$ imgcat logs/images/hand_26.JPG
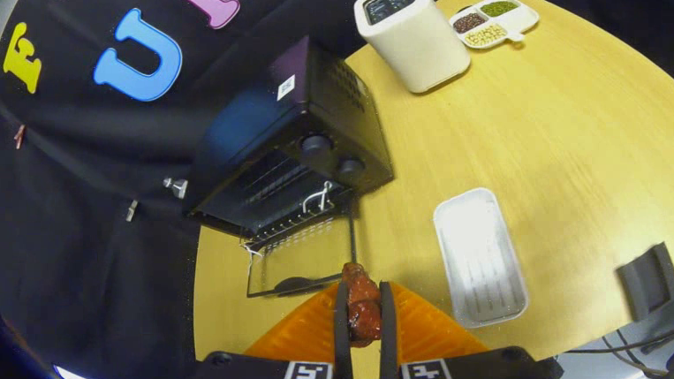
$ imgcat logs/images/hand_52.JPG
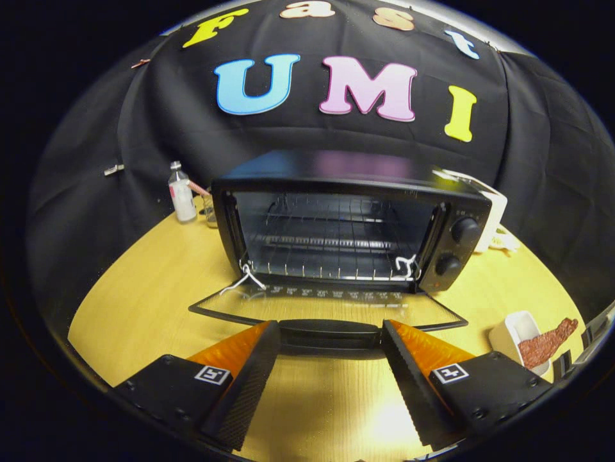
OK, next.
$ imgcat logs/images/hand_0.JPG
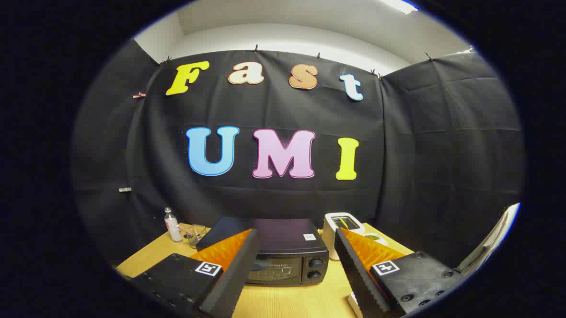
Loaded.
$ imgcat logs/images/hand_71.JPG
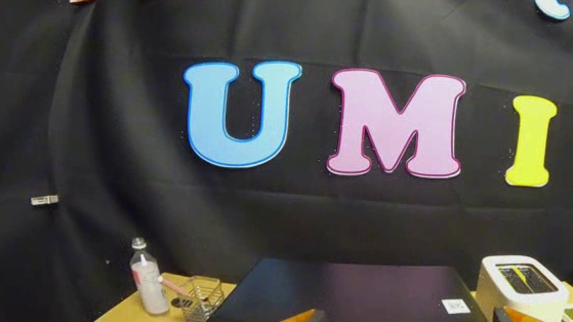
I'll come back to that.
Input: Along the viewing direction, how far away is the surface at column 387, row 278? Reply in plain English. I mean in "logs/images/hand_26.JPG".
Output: 13.6 inches, roughly.
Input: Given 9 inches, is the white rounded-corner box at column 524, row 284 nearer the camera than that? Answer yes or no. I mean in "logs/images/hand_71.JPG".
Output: no
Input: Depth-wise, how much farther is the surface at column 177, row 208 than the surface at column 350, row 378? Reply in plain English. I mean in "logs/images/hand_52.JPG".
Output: It's 12.0 inches deeper.
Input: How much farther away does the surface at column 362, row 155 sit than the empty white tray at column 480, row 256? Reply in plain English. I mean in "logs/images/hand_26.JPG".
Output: 3.4 inches more distance.
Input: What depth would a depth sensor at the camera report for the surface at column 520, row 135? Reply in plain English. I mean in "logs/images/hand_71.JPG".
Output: The surface at column 520, row 135 sits about 30.3 inches away.
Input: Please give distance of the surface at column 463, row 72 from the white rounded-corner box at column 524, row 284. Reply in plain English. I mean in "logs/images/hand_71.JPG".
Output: Roughly 26.0 inches in a straight line.
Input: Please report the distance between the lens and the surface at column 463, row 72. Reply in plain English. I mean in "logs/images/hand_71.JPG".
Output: Roughly 31.2 inches.
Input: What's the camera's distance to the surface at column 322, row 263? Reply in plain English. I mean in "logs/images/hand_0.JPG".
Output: Looks like 10.8 inches.
